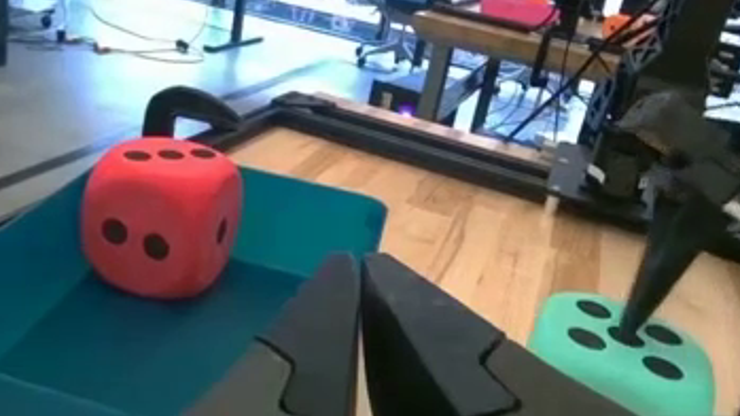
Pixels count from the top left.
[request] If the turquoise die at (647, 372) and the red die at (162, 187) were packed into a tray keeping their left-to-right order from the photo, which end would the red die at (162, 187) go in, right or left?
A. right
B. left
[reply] B
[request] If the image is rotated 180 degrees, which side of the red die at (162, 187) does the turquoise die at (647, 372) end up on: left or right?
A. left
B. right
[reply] A
